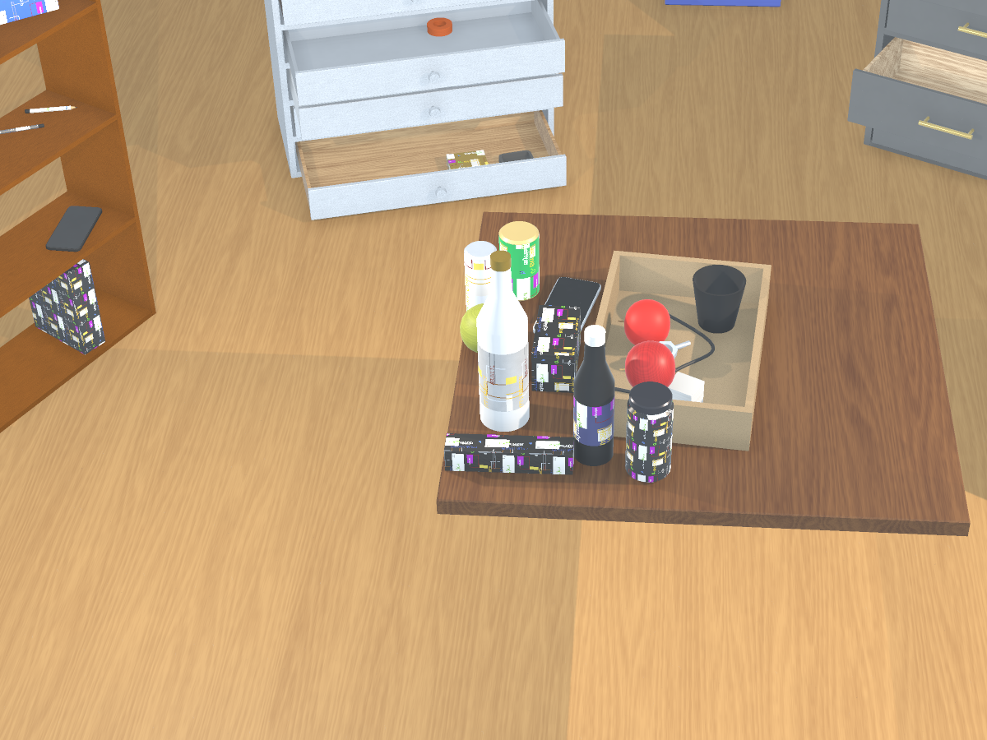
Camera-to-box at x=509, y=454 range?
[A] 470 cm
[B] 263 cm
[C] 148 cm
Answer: [B]
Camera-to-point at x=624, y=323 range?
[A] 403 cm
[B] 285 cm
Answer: [B]
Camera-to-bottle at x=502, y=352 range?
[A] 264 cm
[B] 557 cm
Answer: [A]
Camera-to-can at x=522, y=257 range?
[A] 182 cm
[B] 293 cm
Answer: [B]
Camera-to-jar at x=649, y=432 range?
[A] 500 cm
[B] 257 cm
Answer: [B]
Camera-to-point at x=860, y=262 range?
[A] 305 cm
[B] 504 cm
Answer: [A]
